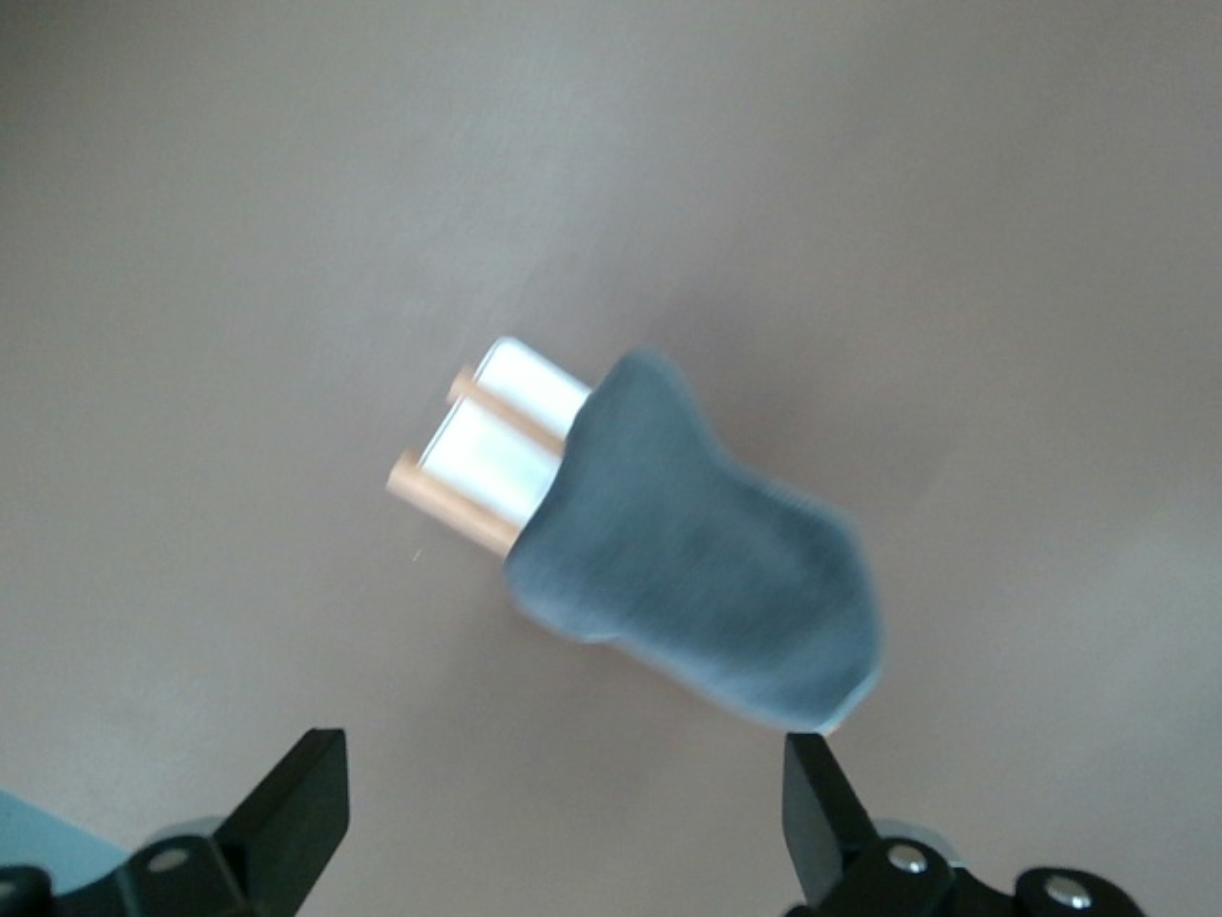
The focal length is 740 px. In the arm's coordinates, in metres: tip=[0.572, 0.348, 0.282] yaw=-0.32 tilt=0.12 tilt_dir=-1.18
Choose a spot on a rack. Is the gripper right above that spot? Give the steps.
Rack: pixel (480, 461)
Going straight down, the gripper lands at: (564, 547)
Error right in the picture: about -0.048 m
Error up in the picture: about 0.018 m
Picture right, in the arm's axes = (cos(yaw), sin(yaw)) = (cos(-0.32), sin(-0.32)) = (0.949, -0.315)
Picture up, in the arm's axes = (-sin(yaw), cos(yaw)) = (0.315, 0.949)
Move = error right * picture right + error up * picture up = -0.048 * (0.949, -0.315) + 0.018 * (0.315, 0.949) = (-0.040, 0.032) m
Goal = tip + move = (0.572, 0.348) + (-0.040, 0.032) = (0.532, 0.380) m
Length of the move = sqrt((-0.040)^2 + 0.032^2) = 0.051 m
Lined up (within 0.02 m)? 0.051 >= 0.02, so no
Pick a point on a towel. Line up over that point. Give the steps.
Towel: pixel (707, 575)
Going straight down, the gripper lands at: (564, 547)
Error right in the picture: about 0.064 m
Error up in the picture: about -0.020 m
Picture right, in the arm's axes = (cos(yaw), sin(yaw)) = (cos(-0.32), sin(-0.32)) = (0.949, -0.315)
Picture up, in the arm's axes = (-sin(yaw), cos(yaw)) = (0.315, 0.949)
Move = error right * picture right + error up * picture up = 0.064 * (0.949, -0.315) + (-0.020) * (0.315, 0.949) = (0.054, -0.039) m
Goal = tip + move = (0.572, 0.348) + (0.054, -0.039) = (0.626, 0.309) m
Length of the move = sqrt(0.054^2 + (-0.039)^2) = 0.067 m
Already lined up (within 0.02 m)? 0.067 >= 0.02, so no
